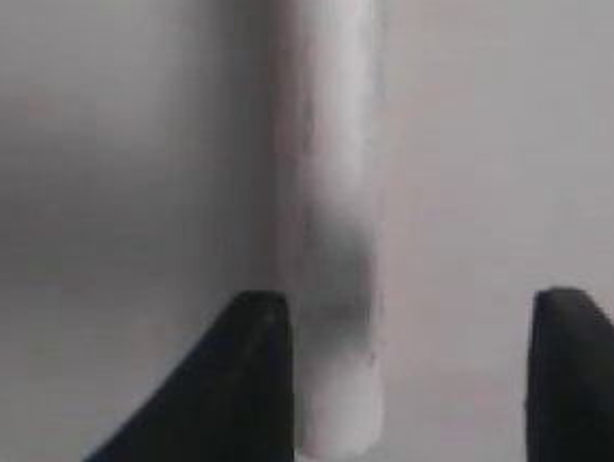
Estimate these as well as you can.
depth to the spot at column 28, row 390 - 174 millimetres.
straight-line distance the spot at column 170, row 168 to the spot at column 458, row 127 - 42 millimetres.
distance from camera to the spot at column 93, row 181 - 157 millimetres.
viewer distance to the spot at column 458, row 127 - 147 millimetres.
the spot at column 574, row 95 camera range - 143 millimetres.
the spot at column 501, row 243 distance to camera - 155 millimetres.
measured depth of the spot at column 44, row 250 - 163 millimetres.
